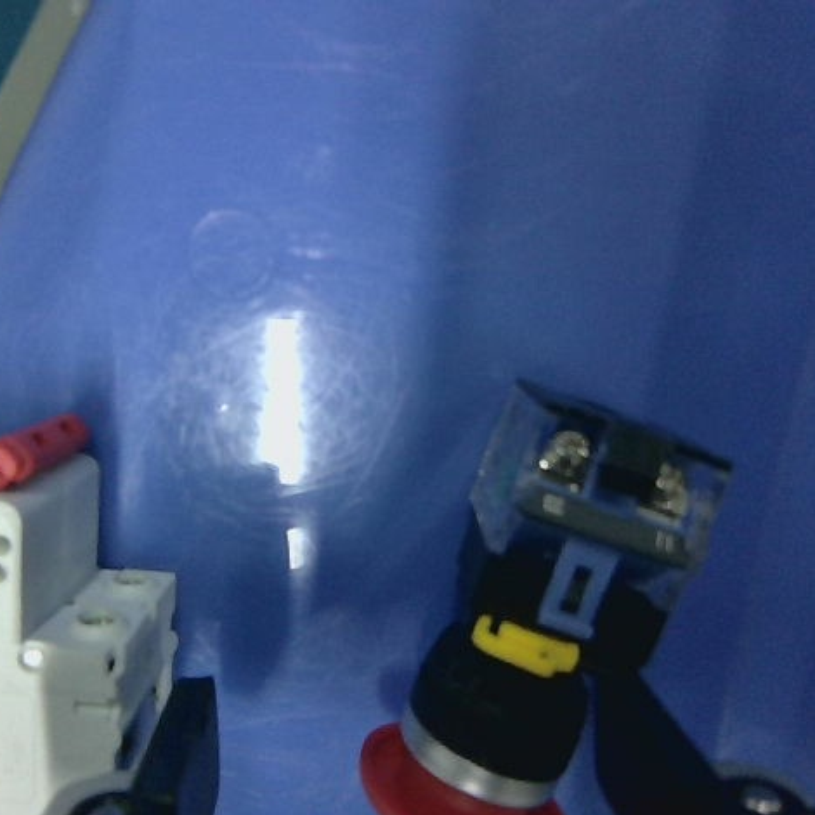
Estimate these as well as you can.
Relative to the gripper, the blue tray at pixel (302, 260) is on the left.
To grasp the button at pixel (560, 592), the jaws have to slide right.
